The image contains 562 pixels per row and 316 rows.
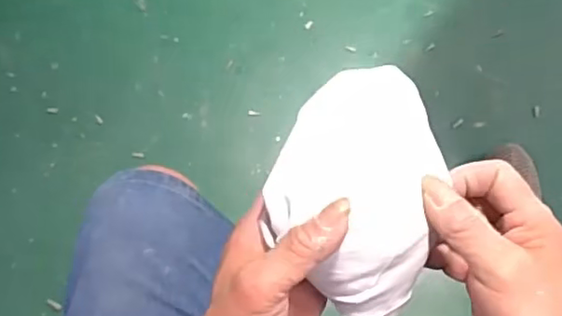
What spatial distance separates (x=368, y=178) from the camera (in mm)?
339

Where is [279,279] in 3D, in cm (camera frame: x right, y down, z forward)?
(-0.1, 5.9, 30.1)

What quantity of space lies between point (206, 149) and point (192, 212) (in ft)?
1.909

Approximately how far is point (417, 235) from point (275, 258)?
8.7 cm

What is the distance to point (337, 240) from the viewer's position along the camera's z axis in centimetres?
30.5

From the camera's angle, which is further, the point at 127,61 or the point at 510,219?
the point at 127,61

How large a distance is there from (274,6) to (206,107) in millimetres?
237

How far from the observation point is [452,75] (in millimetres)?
1113

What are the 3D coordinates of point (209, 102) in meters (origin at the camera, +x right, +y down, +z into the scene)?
(-0.128, -0.100, 1.111)

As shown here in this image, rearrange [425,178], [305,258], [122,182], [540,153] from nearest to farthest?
[305,258], [425,178], [122,182], [540,153]

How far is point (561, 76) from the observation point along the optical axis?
3.528ft

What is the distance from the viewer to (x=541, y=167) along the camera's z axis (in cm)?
106.3

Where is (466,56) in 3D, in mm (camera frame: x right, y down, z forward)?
(334, -183, 1107)

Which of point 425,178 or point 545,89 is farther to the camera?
point 545,89

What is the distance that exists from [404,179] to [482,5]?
2.919 feet

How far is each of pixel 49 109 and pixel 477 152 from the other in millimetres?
766

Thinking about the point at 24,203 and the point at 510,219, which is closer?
the point at 510,219

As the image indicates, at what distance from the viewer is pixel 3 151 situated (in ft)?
3.615

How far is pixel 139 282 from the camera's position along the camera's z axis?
464 mm

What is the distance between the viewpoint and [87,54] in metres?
1.150

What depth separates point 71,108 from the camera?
1121 mm

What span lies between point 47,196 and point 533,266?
0.932 m

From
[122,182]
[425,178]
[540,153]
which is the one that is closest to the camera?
[425,178]
